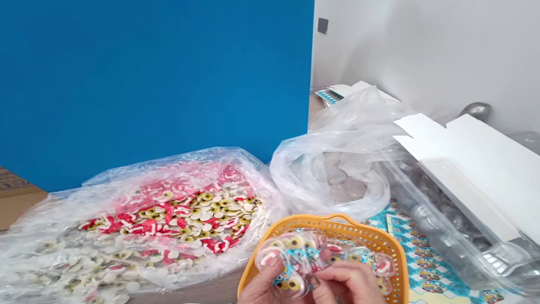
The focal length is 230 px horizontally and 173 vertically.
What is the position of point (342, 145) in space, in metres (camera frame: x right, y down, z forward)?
(0.168, -0.019, 0.523)

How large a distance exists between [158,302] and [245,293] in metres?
0.267

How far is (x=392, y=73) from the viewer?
0.973 meters

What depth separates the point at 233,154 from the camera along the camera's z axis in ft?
1.647

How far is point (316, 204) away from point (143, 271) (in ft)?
1.158

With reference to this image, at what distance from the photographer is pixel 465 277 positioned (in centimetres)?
30.2

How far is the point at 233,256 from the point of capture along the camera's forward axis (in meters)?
0.381

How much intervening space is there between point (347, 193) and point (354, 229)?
186 mm

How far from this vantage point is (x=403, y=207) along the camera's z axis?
1.570 ft

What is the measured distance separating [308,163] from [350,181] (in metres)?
0.159

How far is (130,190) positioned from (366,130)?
0.576m

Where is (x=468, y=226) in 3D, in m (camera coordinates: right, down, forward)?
(0.366, 0.178, 0.351)

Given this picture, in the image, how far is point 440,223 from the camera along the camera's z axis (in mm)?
359

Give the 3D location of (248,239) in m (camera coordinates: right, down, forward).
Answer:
(-0.044, 0.226, 0.417)

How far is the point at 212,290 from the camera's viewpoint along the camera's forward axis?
1.202 ft

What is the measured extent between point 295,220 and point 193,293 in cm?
25.0

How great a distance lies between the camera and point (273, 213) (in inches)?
17.58

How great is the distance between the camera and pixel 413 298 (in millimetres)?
305
